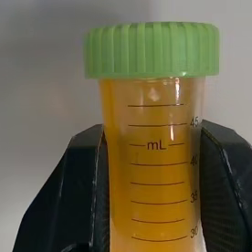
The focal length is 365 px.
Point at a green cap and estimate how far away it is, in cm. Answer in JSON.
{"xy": [152, 48], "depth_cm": 7.9}
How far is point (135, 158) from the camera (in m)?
0.087
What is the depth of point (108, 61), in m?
0.083
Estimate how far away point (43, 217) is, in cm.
6.4
